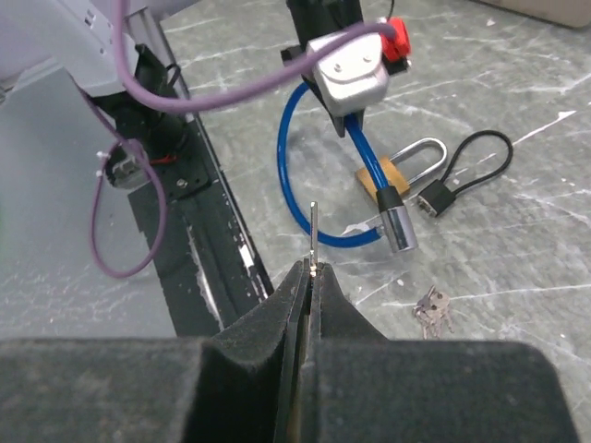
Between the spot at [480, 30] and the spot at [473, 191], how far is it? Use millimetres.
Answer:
254
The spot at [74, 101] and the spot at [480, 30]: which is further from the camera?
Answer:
spot at [74, 101]
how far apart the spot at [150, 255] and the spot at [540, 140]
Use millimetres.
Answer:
508
